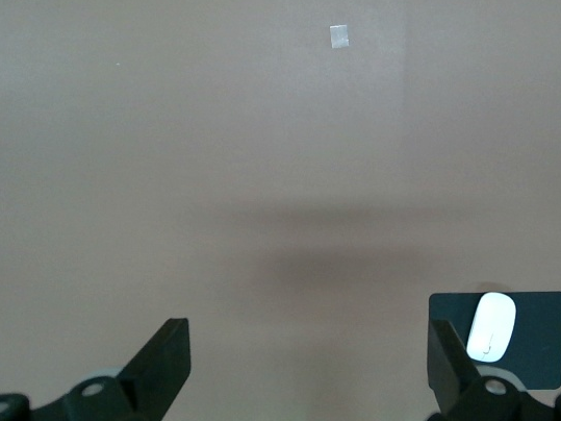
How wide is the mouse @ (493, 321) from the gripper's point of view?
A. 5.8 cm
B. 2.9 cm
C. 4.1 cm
A
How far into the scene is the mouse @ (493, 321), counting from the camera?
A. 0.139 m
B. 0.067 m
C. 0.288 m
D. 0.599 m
D
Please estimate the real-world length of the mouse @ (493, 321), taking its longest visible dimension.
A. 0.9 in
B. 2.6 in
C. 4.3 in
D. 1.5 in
C
